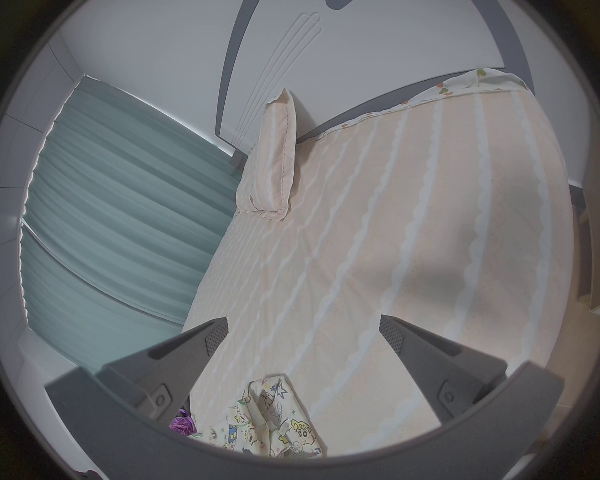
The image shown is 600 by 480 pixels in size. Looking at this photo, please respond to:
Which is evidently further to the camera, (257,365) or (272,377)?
(257,365)

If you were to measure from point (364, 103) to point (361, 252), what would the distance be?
418 millimetres

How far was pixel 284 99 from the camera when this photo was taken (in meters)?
0.429

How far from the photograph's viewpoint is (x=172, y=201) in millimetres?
1188

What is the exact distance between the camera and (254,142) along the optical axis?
88.6 cm

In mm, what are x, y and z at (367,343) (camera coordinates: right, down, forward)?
(76, 115, 154)

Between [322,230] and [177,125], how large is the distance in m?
1.726

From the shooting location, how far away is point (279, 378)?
0.207 meters

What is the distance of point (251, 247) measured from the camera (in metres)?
0.553

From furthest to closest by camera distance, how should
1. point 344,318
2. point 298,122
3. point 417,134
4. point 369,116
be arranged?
point 298,122 > point 369,116 > point 417,134 > point 344,318

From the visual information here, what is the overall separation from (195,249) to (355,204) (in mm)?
1541

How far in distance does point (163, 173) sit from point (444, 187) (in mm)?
1746

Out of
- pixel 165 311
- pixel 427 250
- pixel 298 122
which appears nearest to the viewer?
pixel 427 250

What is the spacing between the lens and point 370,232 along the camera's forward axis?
0.723 ft

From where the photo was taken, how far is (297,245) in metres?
0.339

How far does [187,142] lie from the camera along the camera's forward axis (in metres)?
1.152

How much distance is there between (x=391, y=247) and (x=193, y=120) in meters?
1.550

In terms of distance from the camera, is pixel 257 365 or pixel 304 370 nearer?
pixel 304 370

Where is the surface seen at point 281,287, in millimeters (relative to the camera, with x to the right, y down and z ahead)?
(-37, 95, 319)

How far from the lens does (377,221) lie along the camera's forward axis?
218mm

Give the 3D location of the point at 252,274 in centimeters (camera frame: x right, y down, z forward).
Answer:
(-13.7, 9.8, 45.4)

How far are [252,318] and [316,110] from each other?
653mm

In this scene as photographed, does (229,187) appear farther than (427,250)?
Yes
